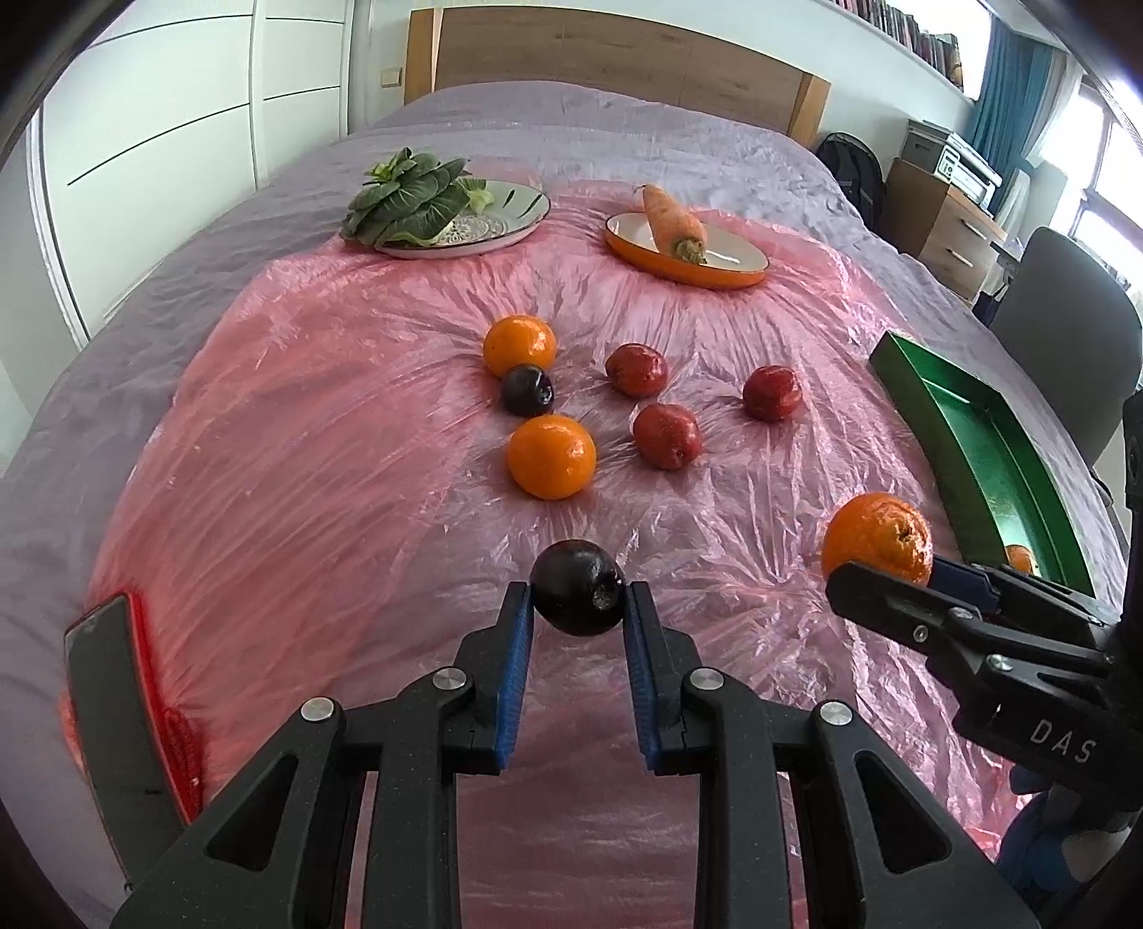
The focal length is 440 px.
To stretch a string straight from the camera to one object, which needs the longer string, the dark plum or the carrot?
the carrot
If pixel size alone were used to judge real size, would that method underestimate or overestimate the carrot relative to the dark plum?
underestimate
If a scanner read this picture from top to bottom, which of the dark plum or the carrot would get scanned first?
the carrot
